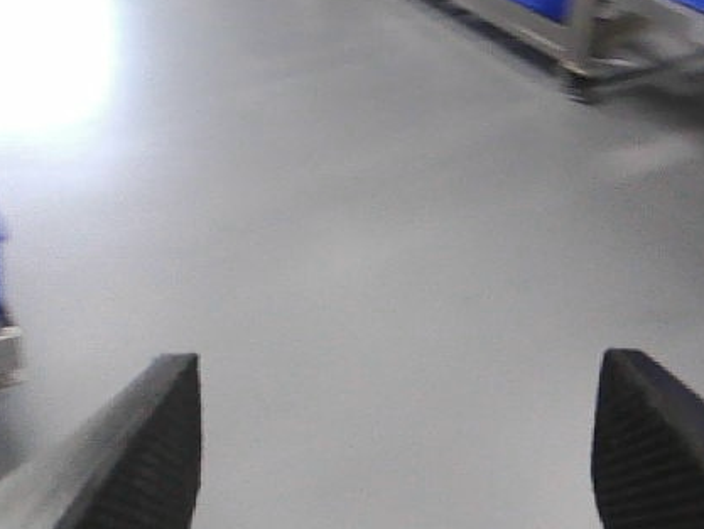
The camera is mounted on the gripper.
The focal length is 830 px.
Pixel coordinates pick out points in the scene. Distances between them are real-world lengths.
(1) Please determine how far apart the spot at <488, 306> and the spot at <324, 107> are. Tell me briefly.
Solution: approx 94 centimeters
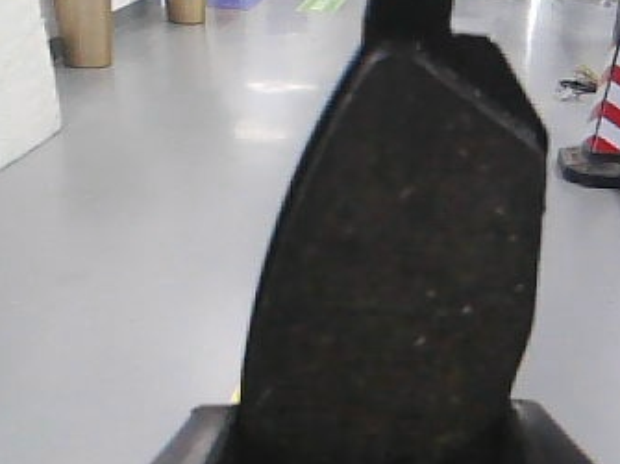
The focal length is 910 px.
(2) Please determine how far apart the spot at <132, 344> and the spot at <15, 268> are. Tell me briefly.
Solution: approx 58 centimeters
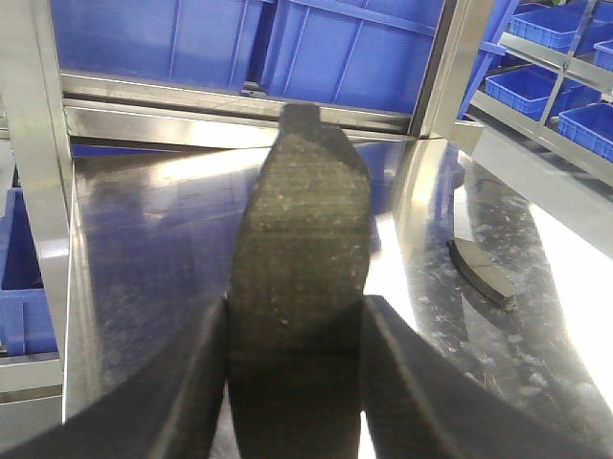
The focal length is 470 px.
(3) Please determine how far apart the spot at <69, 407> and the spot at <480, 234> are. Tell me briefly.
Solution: approx 48 centimeters
